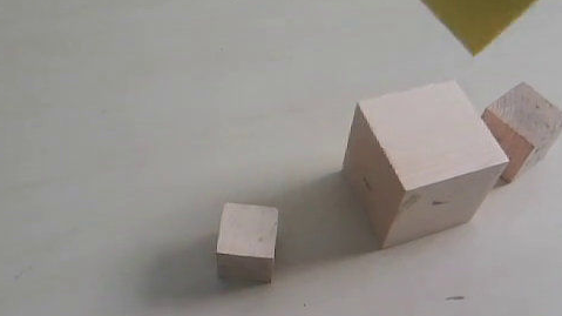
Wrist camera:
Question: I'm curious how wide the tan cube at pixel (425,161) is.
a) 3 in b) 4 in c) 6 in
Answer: b

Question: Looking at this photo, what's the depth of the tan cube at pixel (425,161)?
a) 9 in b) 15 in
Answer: b

